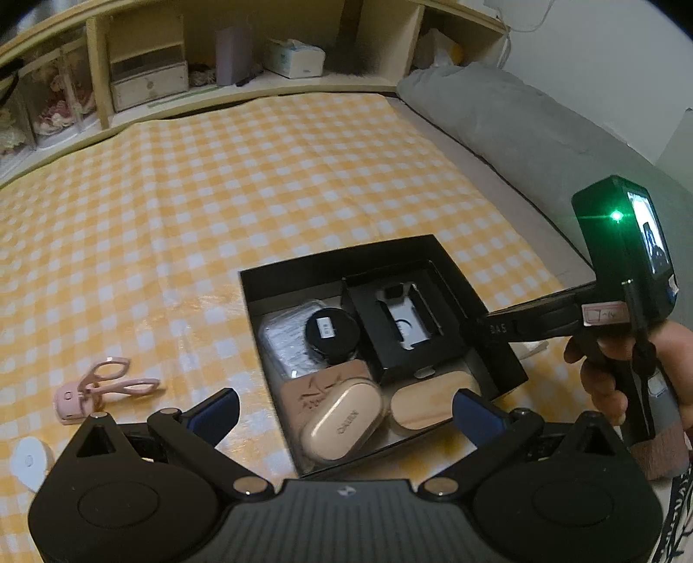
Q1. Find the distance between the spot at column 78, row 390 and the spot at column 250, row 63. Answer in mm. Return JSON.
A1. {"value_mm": 746}

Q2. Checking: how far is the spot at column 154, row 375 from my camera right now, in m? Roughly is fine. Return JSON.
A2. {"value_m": 0.26}

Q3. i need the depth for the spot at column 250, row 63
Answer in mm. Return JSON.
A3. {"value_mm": 560}

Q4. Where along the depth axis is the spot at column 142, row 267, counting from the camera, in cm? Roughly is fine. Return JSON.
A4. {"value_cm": 31}

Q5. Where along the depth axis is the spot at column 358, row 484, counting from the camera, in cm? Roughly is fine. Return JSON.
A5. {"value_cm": 6}

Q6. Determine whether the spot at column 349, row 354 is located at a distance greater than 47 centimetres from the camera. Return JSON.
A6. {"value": false}

